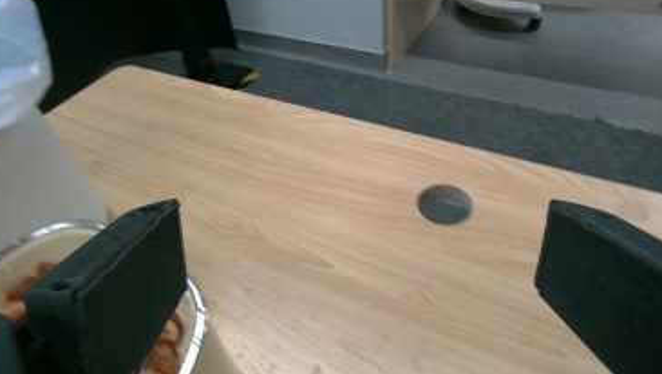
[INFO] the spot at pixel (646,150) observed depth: 116.3 centimetres
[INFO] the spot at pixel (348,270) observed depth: 32.7 centimetres
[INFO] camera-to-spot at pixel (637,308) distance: 6.7 centimetres
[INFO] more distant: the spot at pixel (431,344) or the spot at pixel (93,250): The spot at pixel (431,344)
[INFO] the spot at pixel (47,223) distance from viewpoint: 29.6 centimetres
